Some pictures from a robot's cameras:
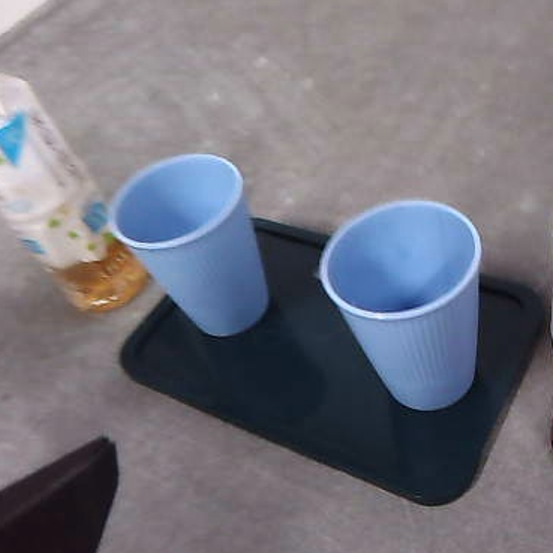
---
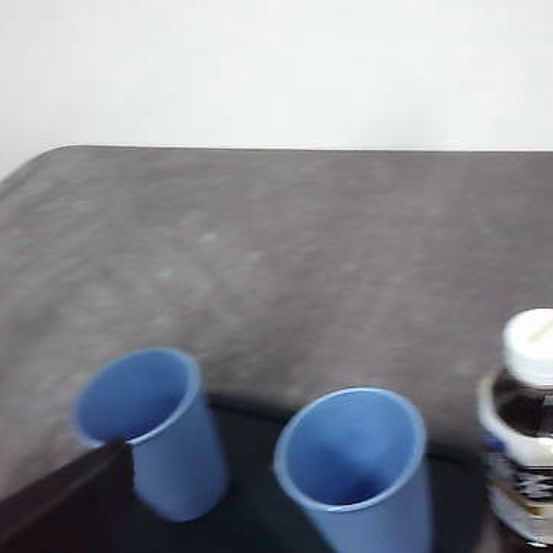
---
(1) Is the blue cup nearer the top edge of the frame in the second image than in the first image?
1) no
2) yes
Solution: 1
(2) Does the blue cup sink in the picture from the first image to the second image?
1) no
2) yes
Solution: 2
